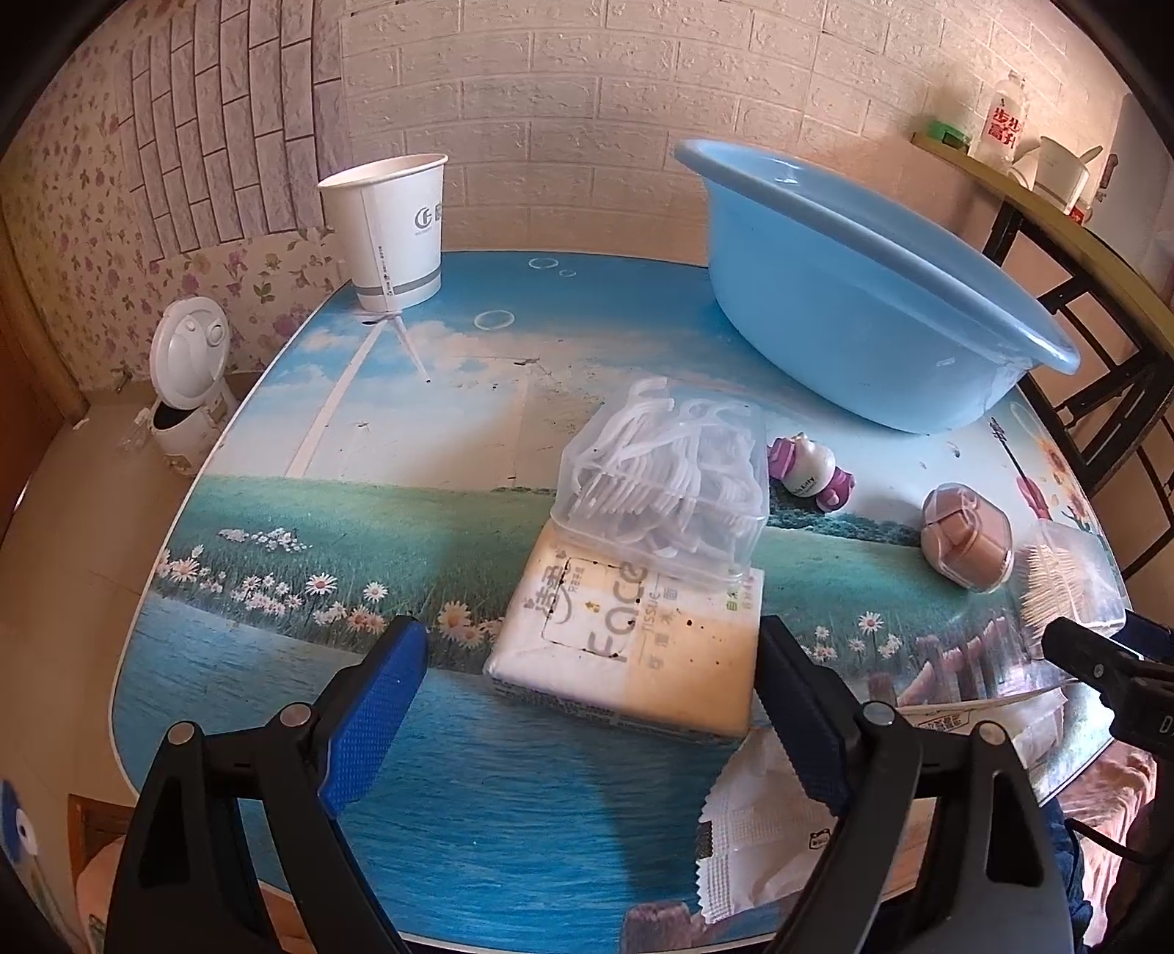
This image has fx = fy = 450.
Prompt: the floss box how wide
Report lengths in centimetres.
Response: 5.7

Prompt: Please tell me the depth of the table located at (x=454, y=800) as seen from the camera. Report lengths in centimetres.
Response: 9.4

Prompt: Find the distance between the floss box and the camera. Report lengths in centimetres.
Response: 11.5

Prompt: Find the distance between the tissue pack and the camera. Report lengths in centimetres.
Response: 10.1

